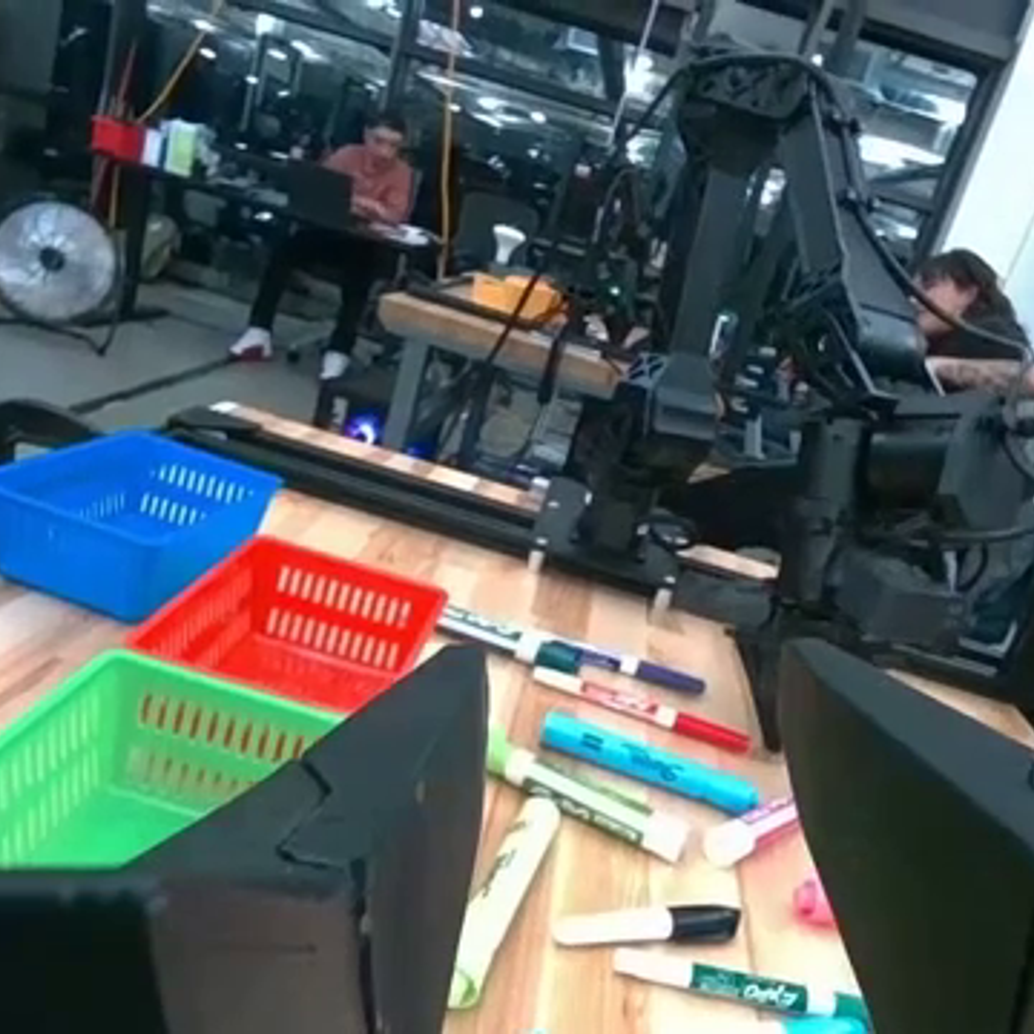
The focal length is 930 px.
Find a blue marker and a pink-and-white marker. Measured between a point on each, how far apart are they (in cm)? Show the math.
Blue marker: at (573, 736), depth ≈ 50.7 cm
Pink-and-white marker: at (759, 828), depth ≈ 47.6 cm
Gap in the image plane ≈ 10.3 cm
Depth gap = 50.7 - 47.6 = 3.1 cm
Total distance = sqrt(gap in the image plane^2 + depth gap^2) = sqrt(10.3^2 + 3.1^2) = 10.8 cm
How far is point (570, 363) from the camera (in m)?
1.899
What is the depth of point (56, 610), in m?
0.504
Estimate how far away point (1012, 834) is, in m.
0.063
